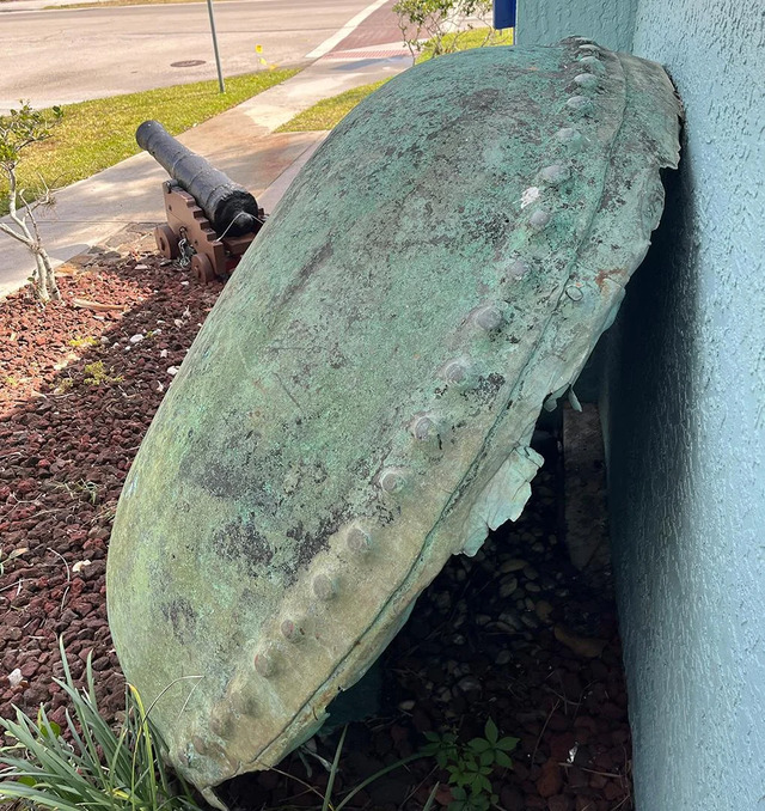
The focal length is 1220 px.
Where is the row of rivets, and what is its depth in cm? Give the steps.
Position in the image: (460, 369)
Edge pixels: (269, 675), (599, 62)
Size in pixels = √((599 − 269)² + (675 − 62)²) = 696 px
Actual size ≈ 161.8 cm
Distance from the camera = focal length × actual size ÷ size in pixels = 1220 × 161.8 ÷ 696 = 283.6 cm
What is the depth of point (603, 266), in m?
2.84
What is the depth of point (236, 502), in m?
2.99
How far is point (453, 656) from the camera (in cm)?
354.3
